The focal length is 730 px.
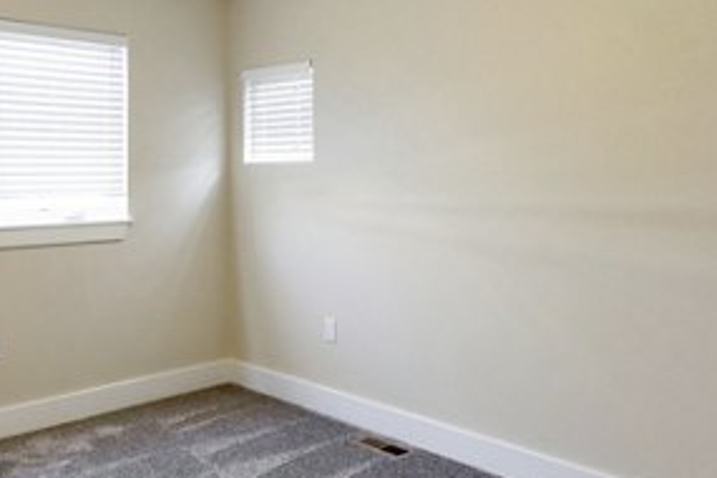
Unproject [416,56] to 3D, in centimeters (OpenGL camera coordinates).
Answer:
(25, 83, -332)

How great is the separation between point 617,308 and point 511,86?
0.94m

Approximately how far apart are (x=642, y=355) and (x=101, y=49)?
281cm

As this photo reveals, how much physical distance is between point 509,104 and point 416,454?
1.57m

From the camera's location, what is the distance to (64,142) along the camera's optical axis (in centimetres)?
349

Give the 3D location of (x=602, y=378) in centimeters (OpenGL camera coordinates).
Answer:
(87, -50, -292)

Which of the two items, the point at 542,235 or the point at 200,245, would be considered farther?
the point at 200,245

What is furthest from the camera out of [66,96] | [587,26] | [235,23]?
[235,23]

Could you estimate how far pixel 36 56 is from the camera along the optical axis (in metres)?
3.33

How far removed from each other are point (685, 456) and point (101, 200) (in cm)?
276

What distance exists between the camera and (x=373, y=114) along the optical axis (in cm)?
350

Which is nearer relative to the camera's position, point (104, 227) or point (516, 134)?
point (516, 134)

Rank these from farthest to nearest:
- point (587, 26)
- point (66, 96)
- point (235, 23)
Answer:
point (235, 23) > point (66, 96) > point (587, 26)

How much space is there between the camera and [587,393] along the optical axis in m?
2.96

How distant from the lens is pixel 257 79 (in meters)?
4.01

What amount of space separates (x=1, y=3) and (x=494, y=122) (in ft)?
7.53

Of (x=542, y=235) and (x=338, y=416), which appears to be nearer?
(x=542, y=235)

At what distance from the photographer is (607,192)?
2.83 meters

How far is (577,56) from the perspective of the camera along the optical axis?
9.38ft

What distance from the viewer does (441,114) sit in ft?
10.7

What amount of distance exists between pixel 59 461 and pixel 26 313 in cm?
73

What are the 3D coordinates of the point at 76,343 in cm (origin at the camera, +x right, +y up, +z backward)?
(-143, -53, -358)

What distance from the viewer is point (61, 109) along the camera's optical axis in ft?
11.3
